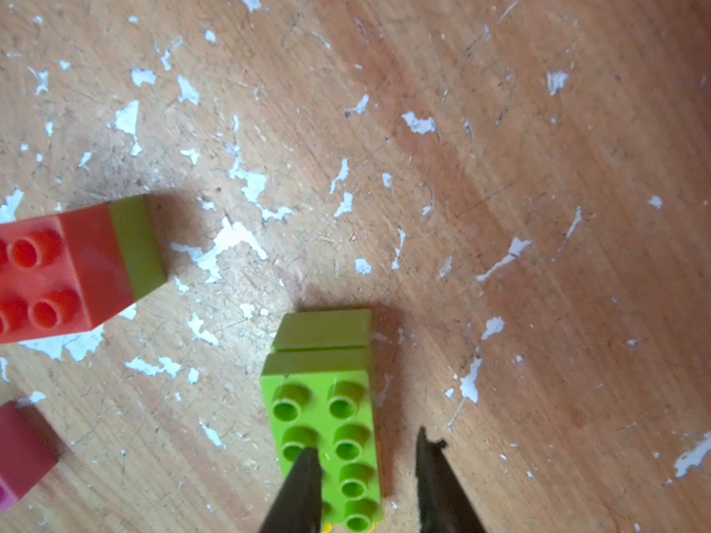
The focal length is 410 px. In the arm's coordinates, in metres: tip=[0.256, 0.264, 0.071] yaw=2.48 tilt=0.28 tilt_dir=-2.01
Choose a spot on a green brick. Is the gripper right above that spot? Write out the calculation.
Green brick: at (328, 434)
Spot straight below the gripper: (378, 403)
Error right in the image ≈ -0.015 m
Error up in the image ≈ -0.009 m
Image right, in the arm's axes = (cos(yaw), sin(yaw)) = (cos(2.48), sin(2.48)) = (-0.789, 0.614)
Image up, in the arm's axes = (-sin(yaw), cos(yaw)) = (-0.614, -0.789)
Move = error right × image right + error up × image up = -0.015 × (-0.789, 0.614) + (-0.009) × (-0.614, -0.789) = (0.017, -0.002) m
New position = tip + move = (0.256, 0.264) + (0.017, -0.002) = (0.273, 0.262) m
Length of the move = √(0.017² + (-0.002)²) = 0.017 m
Lined up (within 0.02 m)? 0.017 < 0.02, so yes
